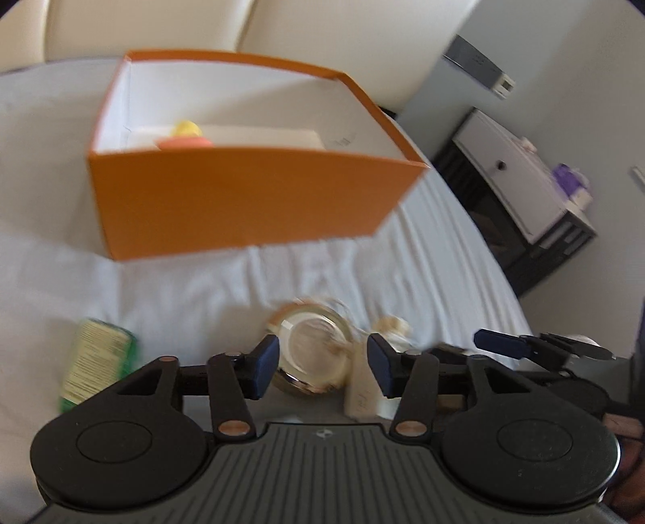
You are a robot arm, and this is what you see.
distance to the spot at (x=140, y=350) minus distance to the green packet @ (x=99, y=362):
1 inch.
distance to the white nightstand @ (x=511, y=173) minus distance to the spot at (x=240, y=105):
14 inches.
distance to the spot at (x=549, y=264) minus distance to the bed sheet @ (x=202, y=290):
23 inches.
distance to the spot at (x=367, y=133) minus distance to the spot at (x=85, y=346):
8 inches.
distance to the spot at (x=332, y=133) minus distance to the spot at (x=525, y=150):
-15 inches.
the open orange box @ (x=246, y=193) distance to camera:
8 inches.
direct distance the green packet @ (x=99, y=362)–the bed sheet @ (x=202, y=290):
4 inches.
